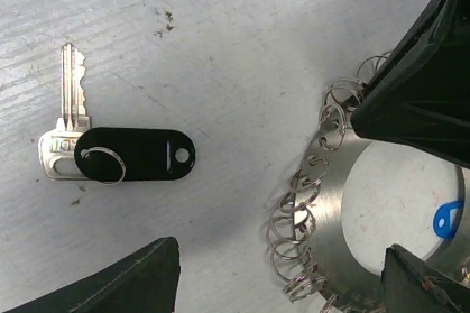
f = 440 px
**In which direction, right or left, would the black-tagged key at pixel (x=110, y=155) travel across the frame if it were brought toward the middle?
(a) right
(b) left**
a

**Listing the blue-tagged key at pixel (x=444, y=228) and the black-tagged key at pixel (x=110, y=155) by position from left to right, someone accidentally reversed the order. Which ended up first, the black-tagged key at pixel (x=110, y=155) or the blue-tagged key at pixel (x=444, y=228)?
(a) the blue-tagged key
(b) the black-tagged key**
a

**Would shoving the blue-tagged key at pixel (x=444, y=228) rightward bring it closer to the middle of the picture?
(a) yes
(b) no**
b

